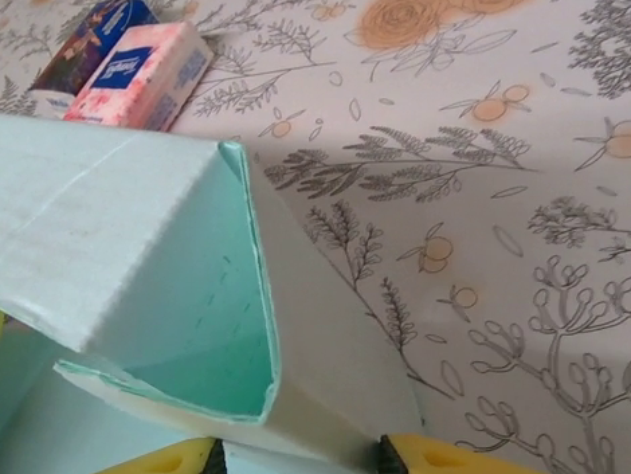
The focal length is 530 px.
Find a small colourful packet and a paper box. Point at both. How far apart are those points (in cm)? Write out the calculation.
Small colourful packet: at (112, 18), depth ~ 30.3 cm
Paper box: at (138, 246), depth ~ 7.7 cm
Gap in the image plane ~ 16.2 cm
Depth gap = 30.3 - 7.7 = 22.6 cm
Straight-line distance = sqrt(gap in the image plane**2 + depth gap**2) = sqrt(16.2**2 + 22.6**2) = 27.8 cm
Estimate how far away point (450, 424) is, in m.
0.146
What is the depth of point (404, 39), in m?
0.231
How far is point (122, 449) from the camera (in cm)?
18.9
